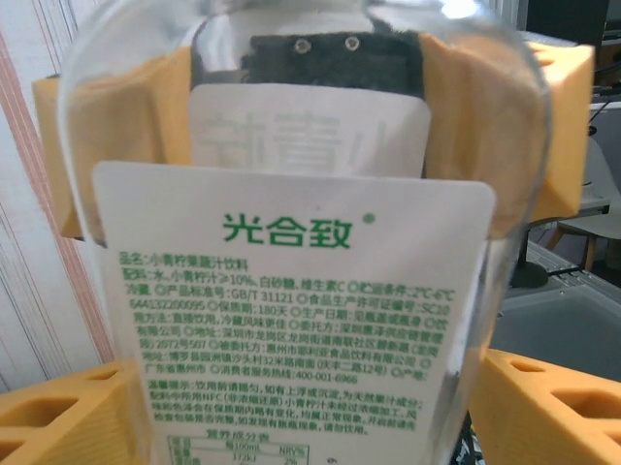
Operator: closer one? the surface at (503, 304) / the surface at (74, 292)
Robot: the surface at (74, 292)
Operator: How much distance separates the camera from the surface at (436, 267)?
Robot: 54 millimetres
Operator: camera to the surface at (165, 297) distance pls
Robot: 58 millimetres
